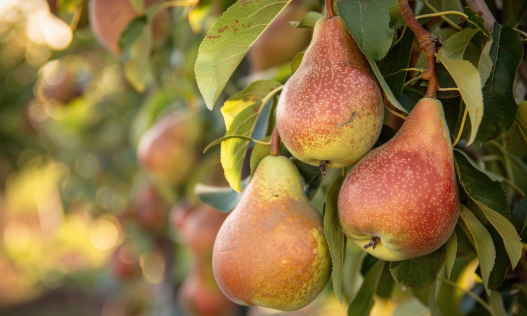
| the leaf stem near (461, 126) camera distance | 0.465 m |
| the pear near (403, 189) z distance from camera | 0.455 m |
| distance between the green leaf near (335, 235) and the pear near (403, 189) | 0.066 m |
| the point at (491, 192) depth (from camera) | 0.492 m |
